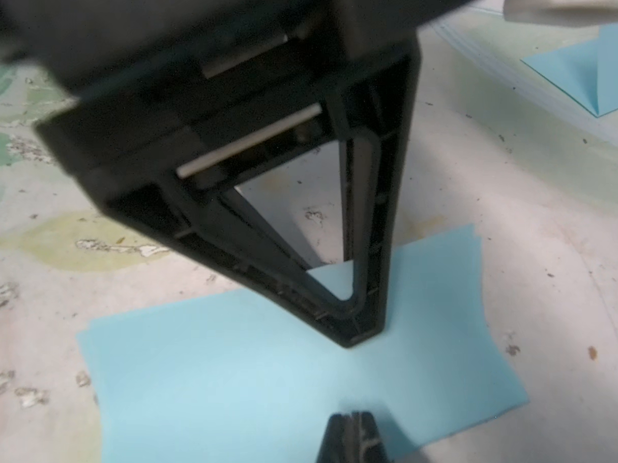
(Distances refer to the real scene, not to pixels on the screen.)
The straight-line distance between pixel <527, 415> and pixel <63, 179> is 19.1 centimetres.
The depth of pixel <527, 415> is 10.1 centimetres.
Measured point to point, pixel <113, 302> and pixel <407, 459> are 10.4 centimetres apart.
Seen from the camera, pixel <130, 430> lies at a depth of 10.1 centimetres.
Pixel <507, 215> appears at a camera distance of 14.4 centimetres.
